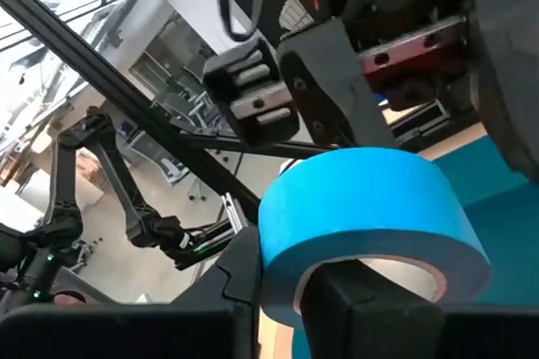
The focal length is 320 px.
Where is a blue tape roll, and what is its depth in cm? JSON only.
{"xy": [363, 202], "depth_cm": 7.4}
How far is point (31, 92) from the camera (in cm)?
401.4
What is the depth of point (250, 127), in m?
0.180
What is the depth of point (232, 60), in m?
0.158
